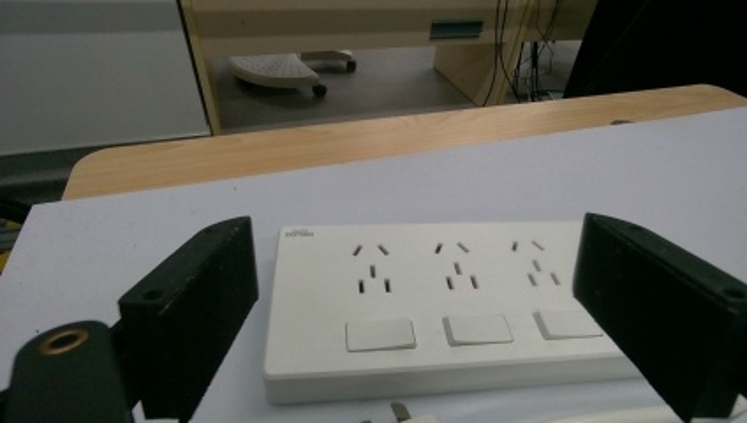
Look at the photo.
<question>Ignore everything else; how wide is the switch at column 374, row 335? In mm, please.</question>
<answer>12</answer>
<question>What is the depth value of the switch at column 374, row 335? In mm, please.</question>
<answer>165</answer>
<question>depth from camera for the white power strip
In mm, please.</question>
<answer>179</answer>
<question>Along whichever side is longest, how long is the switch at column 374, row 335? In mm, please.</question>
<answer>28</answer>
